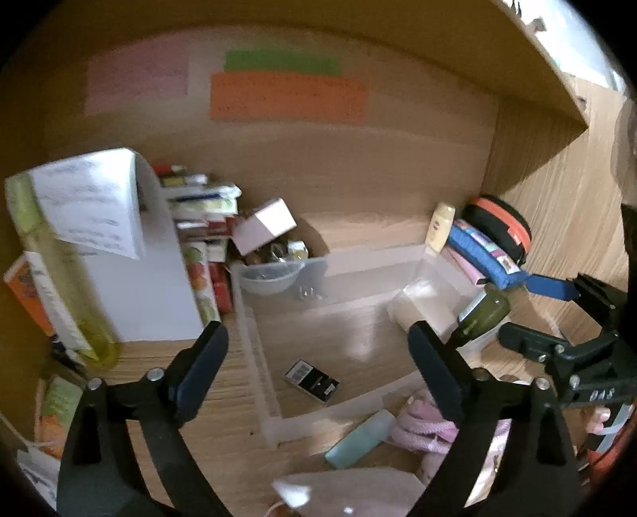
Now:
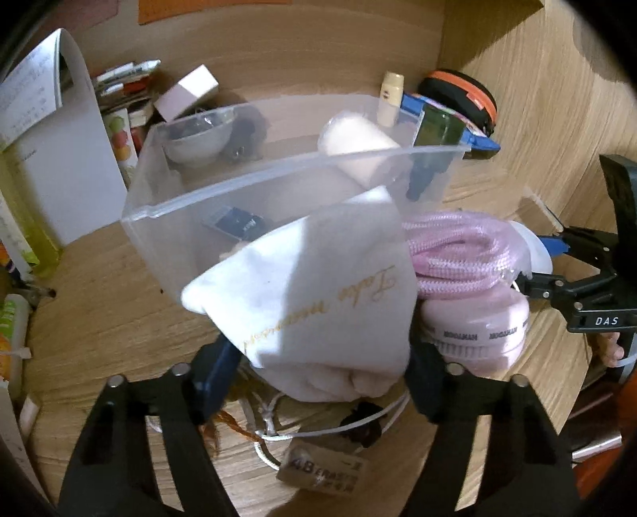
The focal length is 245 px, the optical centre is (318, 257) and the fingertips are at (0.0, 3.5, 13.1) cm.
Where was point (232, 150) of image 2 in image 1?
[301, 289]
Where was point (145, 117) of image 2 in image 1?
[224, 253]
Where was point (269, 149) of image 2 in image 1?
[332, 287]
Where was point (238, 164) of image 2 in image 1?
[305, 302]
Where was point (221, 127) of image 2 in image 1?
[295, 272]
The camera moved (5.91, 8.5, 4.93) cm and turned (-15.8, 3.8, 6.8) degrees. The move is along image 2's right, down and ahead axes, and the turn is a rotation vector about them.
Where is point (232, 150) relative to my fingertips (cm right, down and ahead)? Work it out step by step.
Match in image 1: (301, 289)
Lens distortion: too large to triangulate
Depth ≈ 24.3 cm
Right of the camera ≈ -9.5 cm
Down from the camera ≈ -11.9 cm
Offset = (right, down, depth) - fingertips = (-9.5, -11.9, 24.3) - (0.0, 3.5, 13.1) = (-9.5, -15.4, 11.2) cm
Between the fingers? no
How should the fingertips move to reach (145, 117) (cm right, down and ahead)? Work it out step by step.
Match in image 1: (224, 253)
Lens distortion: too large to triangulate
Depth ≈ 16.8 cm
Right of the camera ≈ -17.1 cm
Down from the camera ≈ -13.9 cm
Offset = (right, down, depth) - fingertips = (-17.1, -13.9, 16.8) - (0.0, 3.5, 13.1) = (-17.1, -17.4, 3.7) cm
Between the fingers? no
